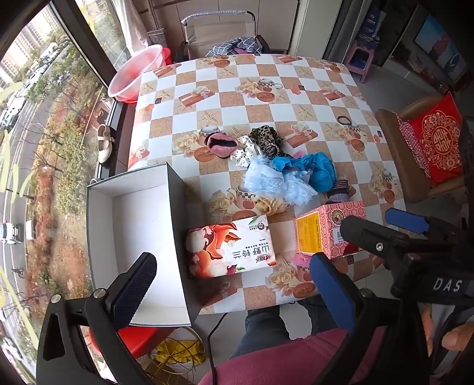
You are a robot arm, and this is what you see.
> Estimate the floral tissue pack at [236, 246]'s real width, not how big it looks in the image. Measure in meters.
0.089
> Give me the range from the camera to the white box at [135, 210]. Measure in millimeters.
382
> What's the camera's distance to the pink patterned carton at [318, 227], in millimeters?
250
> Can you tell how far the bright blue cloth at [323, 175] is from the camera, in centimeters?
32.7
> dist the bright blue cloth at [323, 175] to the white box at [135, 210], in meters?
0.415
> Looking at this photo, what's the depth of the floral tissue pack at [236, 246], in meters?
0.301
